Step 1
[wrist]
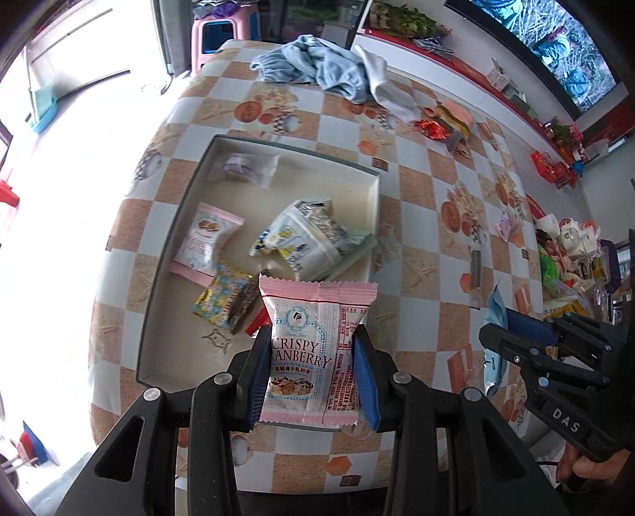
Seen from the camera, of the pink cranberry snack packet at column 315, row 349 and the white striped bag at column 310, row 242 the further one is the white striped bag.
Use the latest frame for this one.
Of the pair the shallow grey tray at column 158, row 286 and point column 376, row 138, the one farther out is point column 376, row 138.
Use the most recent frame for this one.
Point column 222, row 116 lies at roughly 11 inches from the camera.
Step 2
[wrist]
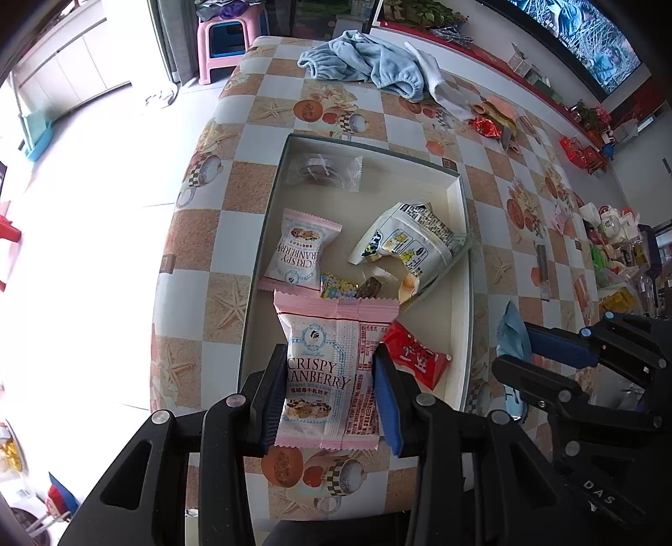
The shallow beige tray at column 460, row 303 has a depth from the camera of 10 inches.
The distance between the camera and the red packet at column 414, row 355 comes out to 9 inches.
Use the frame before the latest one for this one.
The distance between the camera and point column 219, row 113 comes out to 11 inches.
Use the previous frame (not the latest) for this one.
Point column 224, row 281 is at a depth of 9 inches.
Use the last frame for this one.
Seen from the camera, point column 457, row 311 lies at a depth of 10 inches.
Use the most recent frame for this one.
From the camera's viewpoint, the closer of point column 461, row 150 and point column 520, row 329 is point column 520, row 329.
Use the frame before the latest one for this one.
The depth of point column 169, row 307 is 9 inches.
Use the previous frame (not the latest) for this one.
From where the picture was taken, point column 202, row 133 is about 11 inches away.
